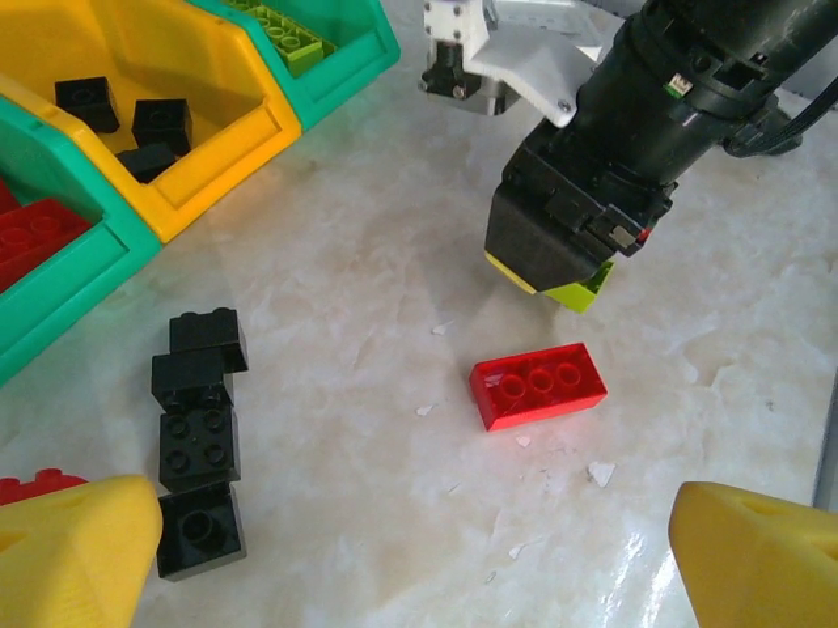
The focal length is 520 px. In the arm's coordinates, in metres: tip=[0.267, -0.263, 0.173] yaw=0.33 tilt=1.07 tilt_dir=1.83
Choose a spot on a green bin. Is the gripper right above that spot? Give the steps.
Green bin: at (355, 59)
Going straight down, the gripper lands at: (365, 603)
Offset right in the image ≈ -0.031 m
Offset up in the image ≈ 0.337 m
Image right, in the arm's axes = (cos(yaw), sin(yaw)) = (cos(0.33), sin(0.33)) = (0.946, 0.324)
Image up, in the arm's axes = (-sin(yaw), cos(yaw)) = (-0.324, 0.946)
Move = offset right * image right + offset up * image up = -0.031 * (0.946, 0.324) + 0.337 * (-0.324, 0.946) = (-0.139, 0.309) m
New position = tip + move = (0.267, -0.263) + (-0.139, 0.309) = (0.128, 0.046) m
Length of the move = sqrt((-0.139)^2 + 0.309^2) = 0.339 m
Lined up (within 0.02 m)? 0.339 >= 0.02, so no
